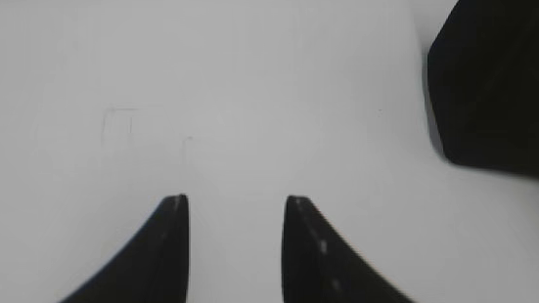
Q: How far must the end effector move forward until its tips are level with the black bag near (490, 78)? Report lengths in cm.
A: 19 cm
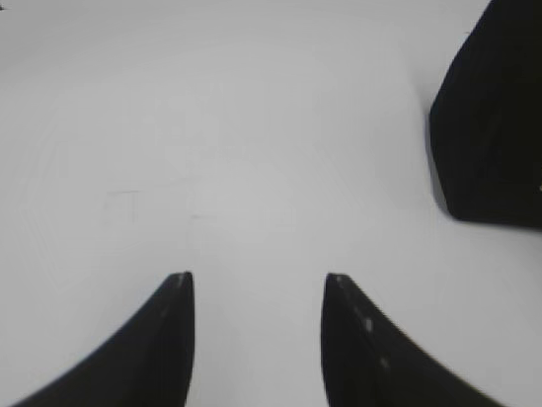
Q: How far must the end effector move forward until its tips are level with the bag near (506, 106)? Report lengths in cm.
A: 19 cm
